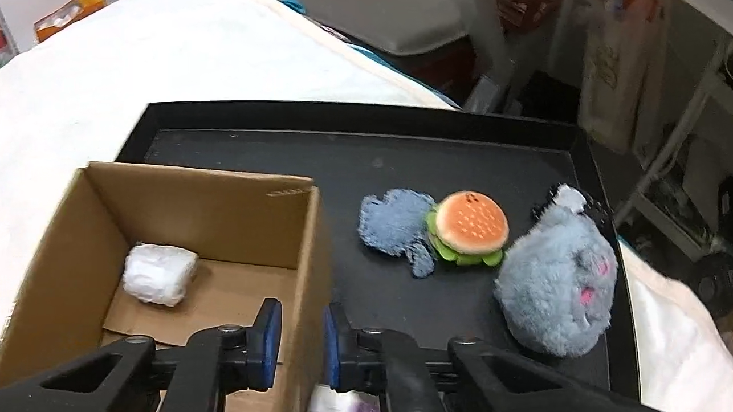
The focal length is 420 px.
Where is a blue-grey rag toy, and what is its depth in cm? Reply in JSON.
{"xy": [393, 225], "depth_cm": 29.5}
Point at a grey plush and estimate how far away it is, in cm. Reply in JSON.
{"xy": [561, 288], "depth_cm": 21.2}
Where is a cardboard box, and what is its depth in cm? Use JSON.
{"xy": [65, 265], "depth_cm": 22.8}
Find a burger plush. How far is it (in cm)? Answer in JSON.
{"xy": [467, 228], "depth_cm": 27.2}
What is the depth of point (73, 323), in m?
0.23
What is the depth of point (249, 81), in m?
0.44
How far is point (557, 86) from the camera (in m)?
0.70
